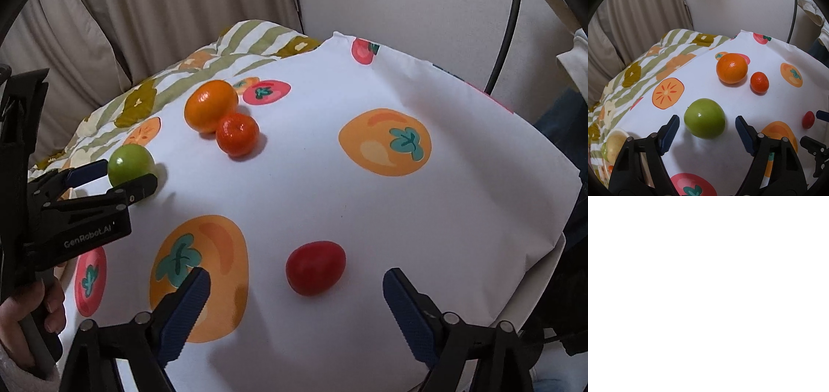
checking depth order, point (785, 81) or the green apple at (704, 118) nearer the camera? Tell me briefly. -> The green apple at (704, 118), by the look of it.
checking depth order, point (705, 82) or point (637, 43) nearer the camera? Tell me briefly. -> Point (705, 82), by the look of it.
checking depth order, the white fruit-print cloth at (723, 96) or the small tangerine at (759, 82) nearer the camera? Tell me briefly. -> The small tangerine, by the look of it.
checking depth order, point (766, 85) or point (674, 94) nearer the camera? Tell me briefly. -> Point (766, 85), by the look of it.
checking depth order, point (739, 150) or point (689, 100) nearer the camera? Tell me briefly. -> Point (739, 150), by the look of it.
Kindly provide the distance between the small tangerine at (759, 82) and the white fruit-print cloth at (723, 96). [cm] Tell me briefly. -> I'd say 6.8 cm.
